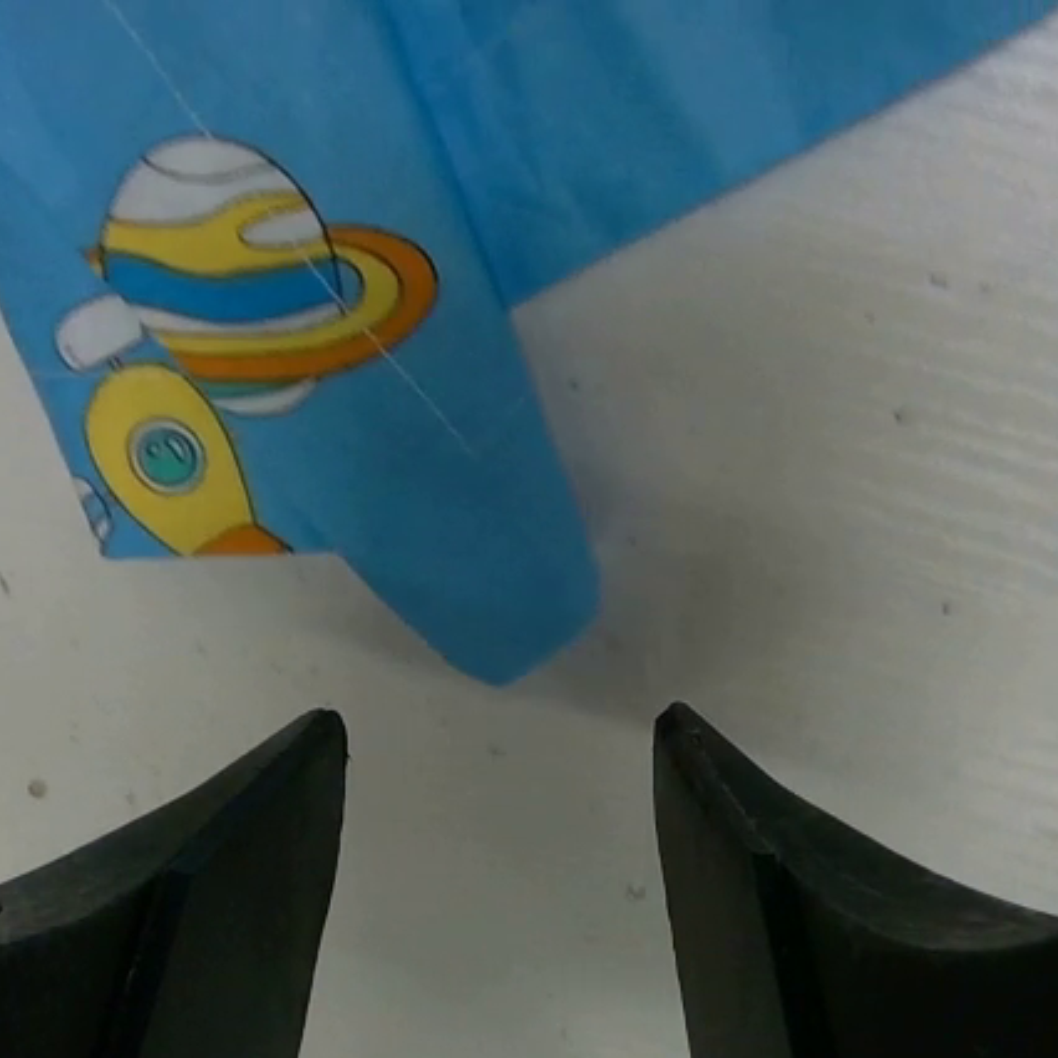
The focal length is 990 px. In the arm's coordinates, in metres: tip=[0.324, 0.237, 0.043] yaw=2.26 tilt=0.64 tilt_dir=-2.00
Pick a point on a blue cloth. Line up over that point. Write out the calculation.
Blue cloth: pixel (264, 222)
Where the gripper would land: (528, 692)
Offset right in the picture ~ -0.030 m
Offset up in the picture ~ 0.073 m
Picture right, in the arm's axes = (cos(yaw), sin(yaw)) = (cos(2.26), sin(2.26)) = (-0.636, 0.772)
Picture up, in the arm's axes = (-sin(yaw), cos(yaw)) = (-0.772, -0.636)
Move = offset right * picture right + offset up * picture up = -0.030 * (-0.636, 0.772) + 0.073 * (-0.772, -0.636) = (-0.037, -0.070) m
New position = tip + move = (0.324, 0.237) + (-0.037, -0.070) = (0.287, 0.167) m
Length of the move = sqrt((-0.037)**2 + (-0.070)**2) = 0.079 m
Lined up already (within 0.02 m)? 0.079 >= 0.02, so no
